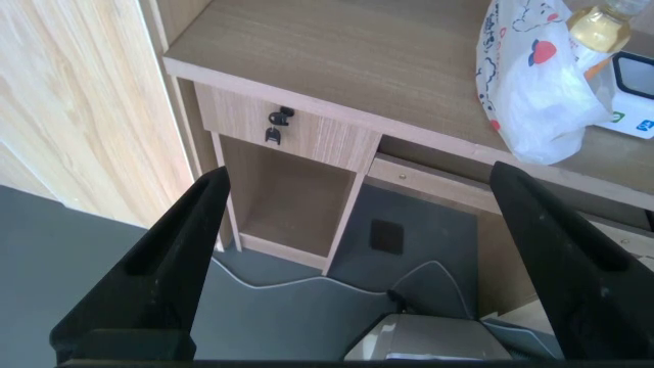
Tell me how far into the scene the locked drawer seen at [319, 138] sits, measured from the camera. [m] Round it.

0.48 metres

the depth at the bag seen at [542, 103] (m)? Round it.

0.35 metres

